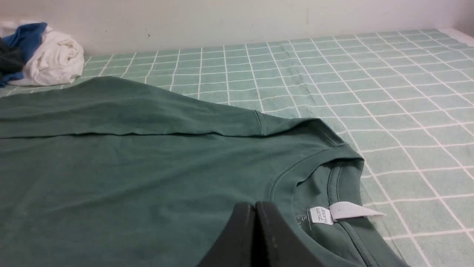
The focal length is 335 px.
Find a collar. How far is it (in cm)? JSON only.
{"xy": [296, 170], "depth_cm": 37.1}
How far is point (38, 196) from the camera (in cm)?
35.9
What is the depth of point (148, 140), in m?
0.441
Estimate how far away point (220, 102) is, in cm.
51.8
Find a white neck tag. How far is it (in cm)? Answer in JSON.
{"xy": [321, 214], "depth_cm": 31.1}
